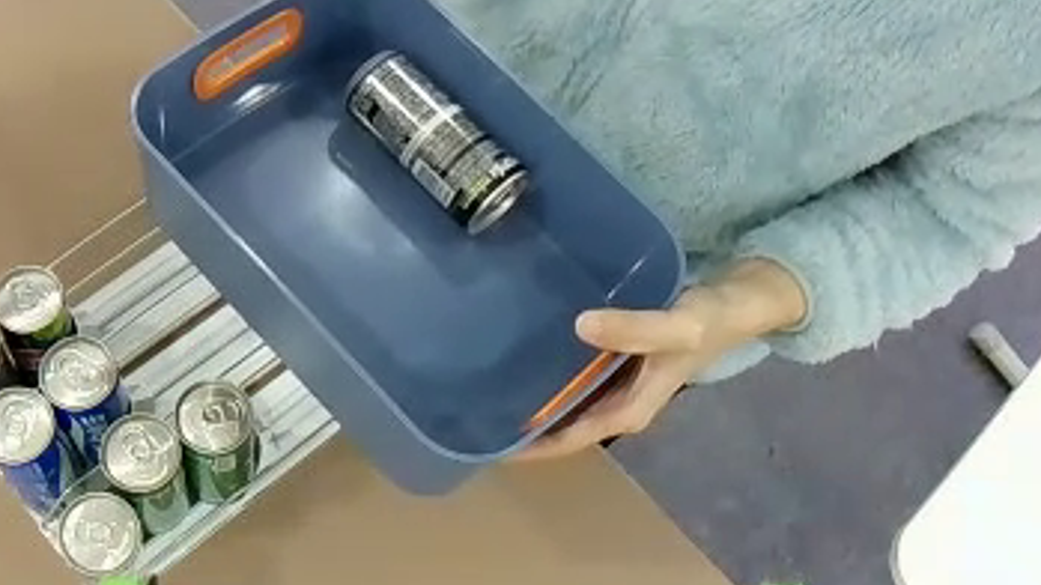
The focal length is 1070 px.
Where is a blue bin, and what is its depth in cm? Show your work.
Position in the image: (425, 329)
Endpoints: (233, 25), (575, 407)
Span in the image = sqrt((575 - 233)^2 + (407 - 25)^2) = 513 px
Physical span: about 29.4 cm
Depth = focal length * physical span / span in the image = 1070 * 29.4 / 513 = 61.3 cm
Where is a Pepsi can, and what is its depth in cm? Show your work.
Position in the image: (82, 380)
Endpoints: (57, 412), (119, 376)
Span in the image = sqrt((119 - 57)^2 + (412 - 376)^2) = 72 px
Physical span: about 4.7 cm
Depth = focal length * physical span / span in the image = 1070 * 4.7 / 72 = 69.8 cm
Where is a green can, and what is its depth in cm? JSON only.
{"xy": [213, 410], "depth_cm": 67.3}
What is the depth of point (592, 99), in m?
0.742
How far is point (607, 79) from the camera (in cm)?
72.2
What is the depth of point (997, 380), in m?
2.002
